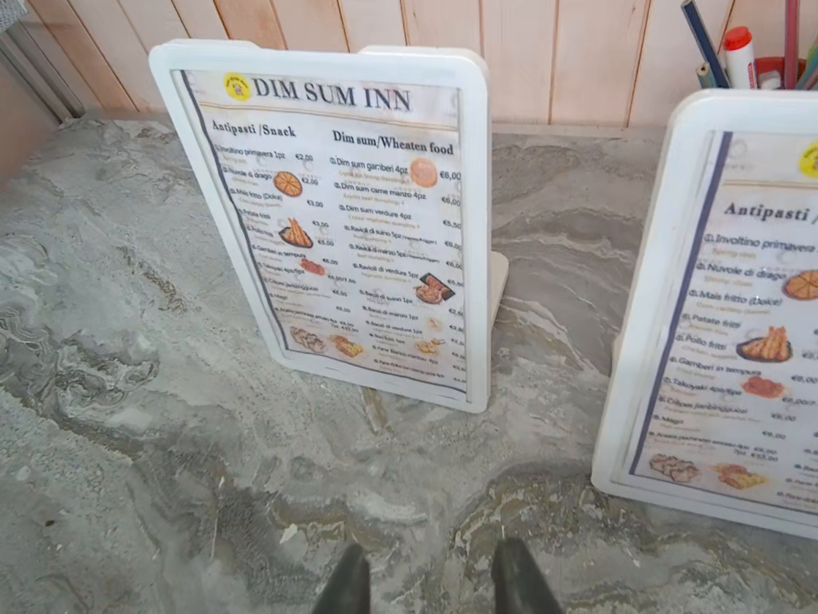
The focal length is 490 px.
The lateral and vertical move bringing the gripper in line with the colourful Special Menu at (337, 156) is 5.0cm left and 3.7cm up.
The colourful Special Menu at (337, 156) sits 23.2cm from the camera.
